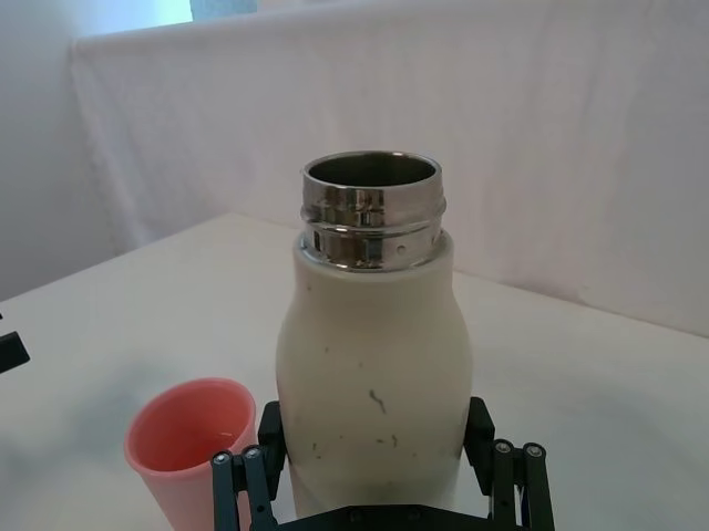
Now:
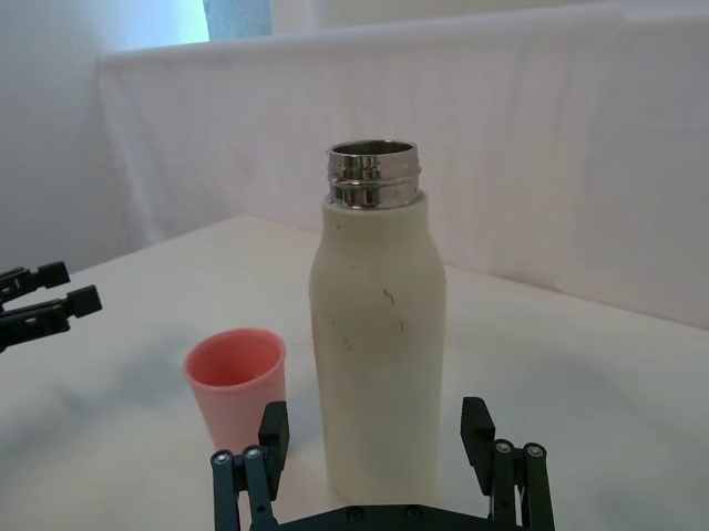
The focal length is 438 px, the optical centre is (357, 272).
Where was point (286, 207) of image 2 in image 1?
[276, 206]
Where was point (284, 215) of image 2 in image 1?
[274, 215]
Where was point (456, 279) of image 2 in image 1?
[466, 290]
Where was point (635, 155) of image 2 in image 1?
[683, 151]
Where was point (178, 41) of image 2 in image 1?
[159, 23]
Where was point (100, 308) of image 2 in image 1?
[27, 359]
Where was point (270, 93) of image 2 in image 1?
[255, 80]
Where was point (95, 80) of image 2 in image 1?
[68, 67]
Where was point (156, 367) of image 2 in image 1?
[120, 407]
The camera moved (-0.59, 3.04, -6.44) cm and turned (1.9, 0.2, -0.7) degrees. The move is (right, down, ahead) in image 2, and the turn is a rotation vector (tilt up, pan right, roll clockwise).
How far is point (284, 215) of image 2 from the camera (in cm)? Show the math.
Same point in image 1: (274, 215)
Lens distortion: small
With the camera's turn undone = (274, 215) rotated by (-1.9, -0.2, 0.7) degrees = (273, 229)
Shift in y = 229 - 215 = 14 px
Pixels from centre = 229 - 272 = -43 px
Depth = (focal length * move down - pixels from centre * move ahead) / shift = (438 * 3.04 - (-43) * (-6.44)) / 14 = (1331.52 - 276.92) / 14 = 1054.6 / 14 = 75.3 cm
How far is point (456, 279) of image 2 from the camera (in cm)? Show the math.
Same point in image 1: (466, 290)
Lens distortion: small
With the camera's turn undone = (466, 290) rotated by (-1.9, -0.2, 0.7) degrees = (464, 306)
Shift in y = 306 - 279 = 27 px
Pixels from centre = 306 - 272 = 34 px
Depth = (focal length * move down - pixels from centre * move ahead) / shift = (438 * 3.04 - 34 * (-6.44)) / 27 = (1331.52 - (-218.96)) / 27 = 1550.48 / 27 = 57.4 cm
